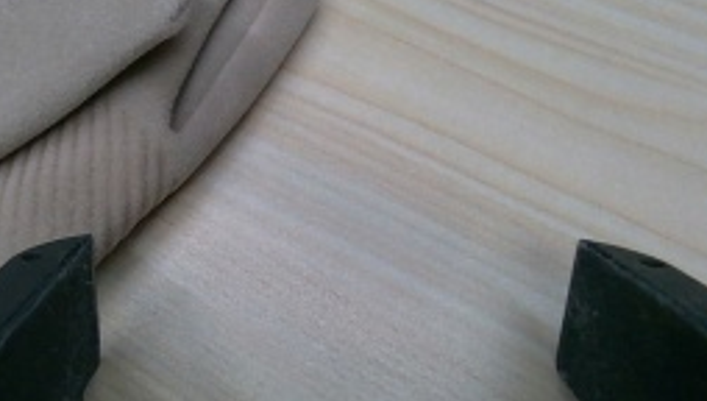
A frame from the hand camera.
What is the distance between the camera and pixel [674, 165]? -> Approximately 13.7 cm.
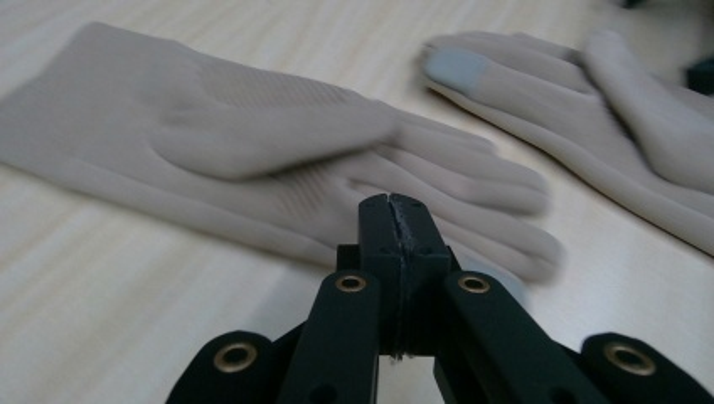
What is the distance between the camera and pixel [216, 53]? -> Approximately 20.3 cm.
